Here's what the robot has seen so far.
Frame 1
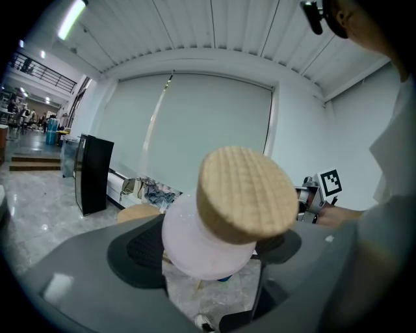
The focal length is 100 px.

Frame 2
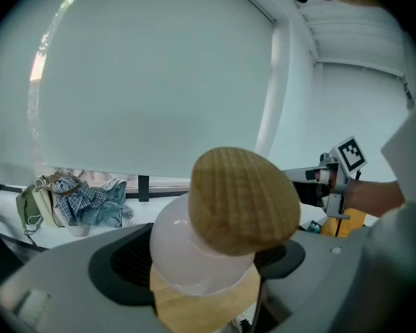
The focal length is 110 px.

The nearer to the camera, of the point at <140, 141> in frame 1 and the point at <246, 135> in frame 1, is the point at <246, 135> in frame 1.
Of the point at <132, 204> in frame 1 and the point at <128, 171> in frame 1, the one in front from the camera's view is the point at <132, 204> in frame 1.
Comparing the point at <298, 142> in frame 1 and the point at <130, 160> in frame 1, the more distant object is the point at <130, 160> in frame 1.
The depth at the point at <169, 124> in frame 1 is 140 centimetres.
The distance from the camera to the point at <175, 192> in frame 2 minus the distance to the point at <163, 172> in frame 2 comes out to 22 centimetres.
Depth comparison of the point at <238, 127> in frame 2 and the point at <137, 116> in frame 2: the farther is the point at <238, 127> in frame 2.
